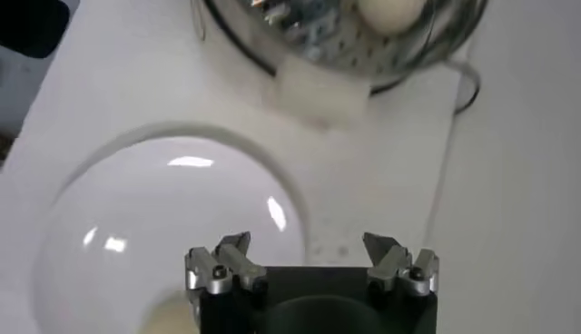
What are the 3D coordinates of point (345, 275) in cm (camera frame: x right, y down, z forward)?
(2.7, 5.7, 15.8)

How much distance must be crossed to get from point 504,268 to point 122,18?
0.740 meters

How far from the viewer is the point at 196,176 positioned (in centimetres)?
39.1

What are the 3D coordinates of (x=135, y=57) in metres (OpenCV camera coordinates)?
(-0.209, -0.146, 0.389)

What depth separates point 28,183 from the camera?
34.8cm

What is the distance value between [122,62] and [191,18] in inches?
4.36

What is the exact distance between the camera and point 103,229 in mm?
361

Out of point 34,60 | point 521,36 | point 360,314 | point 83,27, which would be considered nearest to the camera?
point 360,314

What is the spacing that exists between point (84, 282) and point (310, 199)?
1.007 ft

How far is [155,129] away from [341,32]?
263 mm

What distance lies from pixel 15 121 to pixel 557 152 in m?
1.268

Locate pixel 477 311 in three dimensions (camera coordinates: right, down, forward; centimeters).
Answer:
(32.3, 25.2, 51.8)

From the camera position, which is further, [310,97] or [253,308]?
[310,97]

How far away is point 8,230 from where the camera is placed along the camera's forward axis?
340 millimetres

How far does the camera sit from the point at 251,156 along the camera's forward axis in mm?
428

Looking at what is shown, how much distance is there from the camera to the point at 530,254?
22.03 inches

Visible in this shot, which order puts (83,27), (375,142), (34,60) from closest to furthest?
(83,27), (375,142), (34,60)

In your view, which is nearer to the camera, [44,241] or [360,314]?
[360,314]

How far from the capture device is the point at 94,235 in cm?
35.7

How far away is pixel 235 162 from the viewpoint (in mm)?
395

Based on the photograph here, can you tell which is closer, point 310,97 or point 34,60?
point 310,97

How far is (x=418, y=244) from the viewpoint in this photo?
19.97 inches

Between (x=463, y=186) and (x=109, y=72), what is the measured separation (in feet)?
1.909
